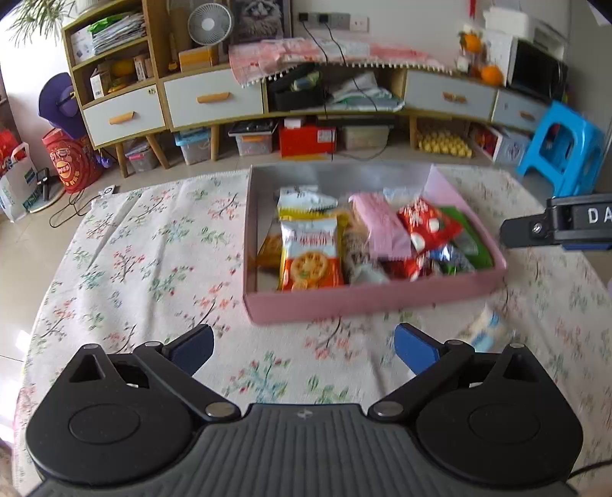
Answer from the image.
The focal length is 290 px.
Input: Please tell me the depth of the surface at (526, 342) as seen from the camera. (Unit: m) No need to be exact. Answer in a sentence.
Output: The camera sees the surface at (526, 342) at a depth of 0.21 m.
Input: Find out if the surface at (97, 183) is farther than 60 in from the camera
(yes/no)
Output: No
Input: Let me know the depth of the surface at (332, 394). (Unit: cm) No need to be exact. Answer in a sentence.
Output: From the viewpoint of this photo, the surface at (332, 394) is 20 cm away.
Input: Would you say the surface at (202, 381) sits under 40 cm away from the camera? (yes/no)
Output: Yes
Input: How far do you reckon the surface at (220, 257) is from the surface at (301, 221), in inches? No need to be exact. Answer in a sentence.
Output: distance from the surface at (220, 257) to the surface at (301, 221) is roughly 4 in
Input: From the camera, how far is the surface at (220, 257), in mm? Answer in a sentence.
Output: From where the picture was taken, the surface at (220, 257) is about 296 mm away.
